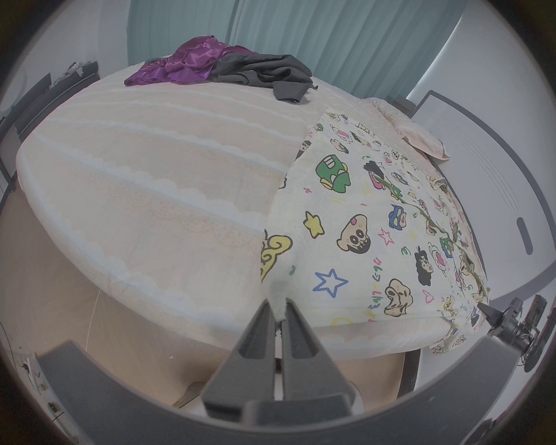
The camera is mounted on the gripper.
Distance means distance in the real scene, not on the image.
Q: What's the distance between the point at (163, 161) and the point at (331, 216)? Tell me briefly.
A: Around 17.4 centimeters.
Q: Please compute the straight-line distance between the point at (301, 171) and the point at (355, 111). Tell me briefly.
A: Just about 56.1 centimeters.
Q: Checking: how far is the point at (163, 161) from my camera right now? Tell me briefly.
A: Somewhere near 12.2 centimeters.
Q: Quick one: depth of the point at (337, 284)? Tell me briefly.
A: 10.5 centimeters from the camera.
Q: Length of the straight line joining the point at (337, 284) and the point at (184, 124)? Tell me briefly.
A: Approximately 25.4 centimeters.
Q: Give me the range from the camera to the point at (355, 111). Answer in a sentence.
A: The point at (355, 111) sits about 46.1 centimeters away.
Q: Distance of the point at (331, 216) from the lens? Tell me briefly.
A: Looks like 13.5 centimeters.
Q: camera to the point at (184, 124) distance pls
Tell me briefly.
A: About 15.9 centimeters.
